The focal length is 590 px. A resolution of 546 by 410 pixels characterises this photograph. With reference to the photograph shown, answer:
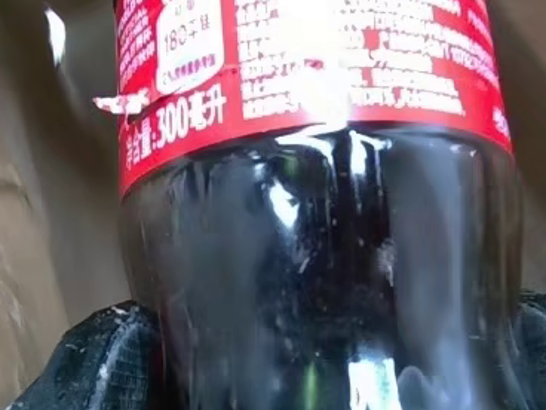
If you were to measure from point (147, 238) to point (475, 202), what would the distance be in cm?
4.4

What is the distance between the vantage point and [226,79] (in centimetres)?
7.5

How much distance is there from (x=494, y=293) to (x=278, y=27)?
0.143ft

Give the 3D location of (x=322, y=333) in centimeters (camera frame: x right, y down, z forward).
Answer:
(0.6, 1.5, 6.9)

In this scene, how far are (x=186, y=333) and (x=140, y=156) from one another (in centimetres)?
2.6

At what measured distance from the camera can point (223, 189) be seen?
74mm

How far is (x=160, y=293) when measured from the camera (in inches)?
3.15

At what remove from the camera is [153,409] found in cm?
7.5

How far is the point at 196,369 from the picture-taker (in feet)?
0.239

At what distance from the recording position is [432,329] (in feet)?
0.229

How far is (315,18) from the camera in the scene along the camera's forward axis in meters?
0.075

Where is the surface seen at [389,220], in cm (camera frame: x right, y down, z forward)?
(1.4, 0.2, 7.1)

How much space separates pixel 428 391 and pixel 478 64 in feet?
0.148

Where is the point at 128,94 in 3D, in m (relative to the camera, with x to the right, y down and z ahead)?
(-0.021, -0.016, 0.087)

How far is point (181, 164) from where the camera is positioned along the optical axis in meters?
0.077

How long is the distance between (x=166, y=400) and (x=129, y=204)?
0.029 metres

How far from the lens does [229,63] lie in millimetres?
75

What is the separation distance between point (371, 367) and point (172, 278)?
0.094 ft
